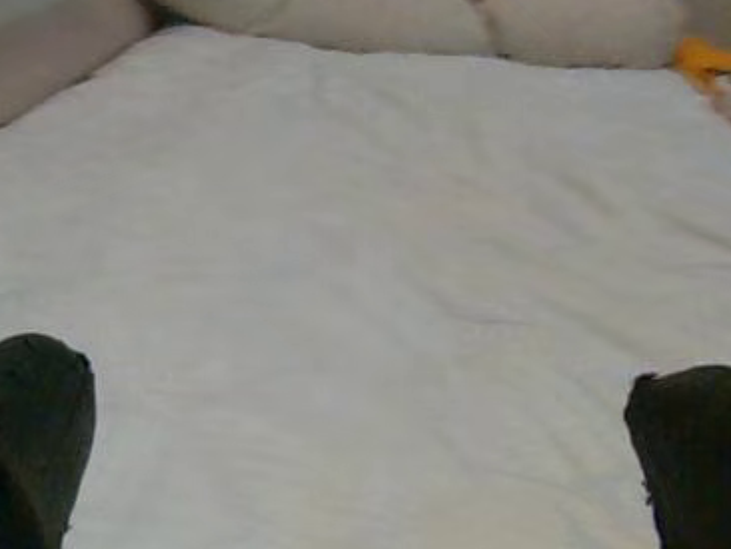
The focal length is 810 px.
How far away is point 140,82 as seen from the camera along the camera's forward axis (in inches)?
33.51

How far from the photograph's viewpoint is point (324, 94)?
86.7 cm

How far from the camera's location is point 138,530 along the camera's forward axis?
1.081ft

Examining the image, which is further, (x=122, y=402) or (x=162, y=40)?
(x=162, y=40)

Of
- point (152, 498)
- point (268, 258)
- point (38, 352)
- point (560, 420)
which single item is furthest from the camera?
point (268, 258)

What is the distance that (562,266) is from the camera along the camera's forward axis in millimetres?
586

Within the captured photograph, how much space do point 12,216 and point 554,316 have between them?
38.1cm

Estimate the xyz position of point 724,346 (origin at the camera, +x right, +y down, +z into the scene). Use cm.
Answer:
(21.8, 4.5, 51.4)

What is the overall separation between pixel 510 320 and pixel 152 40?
67.3cm

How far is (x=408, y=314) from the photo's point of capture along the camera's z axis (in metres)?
0.509

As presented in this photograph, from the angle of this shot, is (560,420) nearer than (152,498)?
No

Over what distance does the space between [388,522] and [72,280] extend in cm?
26.4

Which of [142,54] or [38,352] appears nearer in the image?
[38,352]

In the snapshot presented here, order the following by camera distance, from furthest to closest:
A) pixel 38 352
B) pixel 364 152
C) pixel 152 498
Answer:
pixel 364 152
pixel 152 498
pixel 38 352

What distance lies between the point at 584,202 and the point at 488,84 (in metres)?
0.305

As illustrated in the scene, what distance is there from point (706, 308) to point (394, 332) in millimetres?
217

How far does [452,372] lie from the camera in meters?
0.461

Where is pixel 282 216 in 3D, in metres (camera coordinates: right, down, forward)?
(-0.064, -0.043, 0.612)

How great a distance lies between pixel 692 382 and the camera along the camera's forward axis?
9.8 cm

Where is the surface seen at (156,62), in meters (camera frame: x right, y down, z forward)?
(-0.238, -0.239, 0.914)

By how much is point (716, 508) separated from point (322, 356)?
0.379 metres

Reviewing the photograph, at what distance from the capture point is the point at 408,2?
1.051 m

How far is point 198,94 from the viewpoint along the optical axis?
83.6 centimetres
